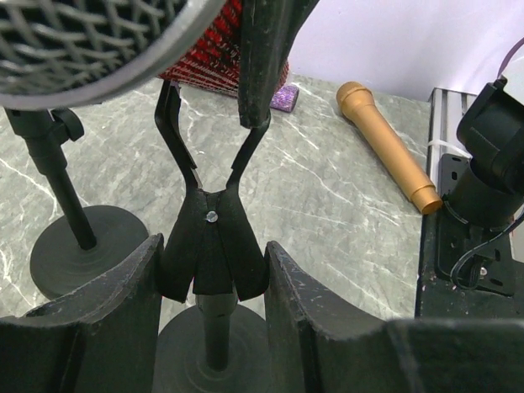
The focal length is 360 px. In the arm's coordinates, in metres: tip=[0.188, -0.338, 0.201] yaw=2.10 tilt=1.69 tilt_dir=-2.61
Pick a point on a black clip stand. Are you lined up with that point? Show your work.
Black clip stand: at (91, 239)
Going straight down, the gripper lands at: (218, 246)
Gap right in the image ≈ -0.130 m
Gap up in the image ≈ 0.129 m
Image right, in the arm's axes = (cos(yaw), sin(yaw)) = (cos(2.10), sin(2.10)) = (-0.505, 0.863)
Image up, in the arm's axes = (-sin(yaw), cos(yaw)) = (-0.863, -0.505)
Move = gap right × image right + gap up × image up = -0.130 × (-0.505, 0.863) + 0.129 × (-0.863, -0.505) = (-0.046, -0.177) m
New position = tip + move = (0.188, -0.338) + (-0.046, -0.177) = (0.142, -0.515) m
Distance to move = √((-0.046)² + (-0.177)²) = 0.183 m
Lined up (within 0.02 m)? 0.183 ≥ 0.02, so no
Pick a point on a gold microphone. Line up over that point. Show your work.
Gold microphone: at (356, 103)
Going straight down, the gripper lands at: (218, 246)
Gap right in the image ≈ 0.176 m
Gap up in the image ≈ 0.368 m
Image right, in the arm's axes = (cos(yaw), sin(yaw)) = (cos(2.10), sin(2.10)) = (-0.505, 0.863)
Image up, in the arm's axes = (-sin(yaw), cos(yaw)) = (-0.863, -0.505)
Move = gap right × image right + gap up × image up = 0.176 × (-0.505, 0.863) + 0.368 × (-0.863, -0.505) = (-0.406, -0.034) m
New position = tip + move = (0.188, -0.338) + (-0.406, -0.034) = (-0.218, -0.372) m
Distance to move = √((-0.406)² + (-0.034)²) = 0.407 m
Lined up before moving (within 0.02 m)? 0.407 ≥ 0.02, so no
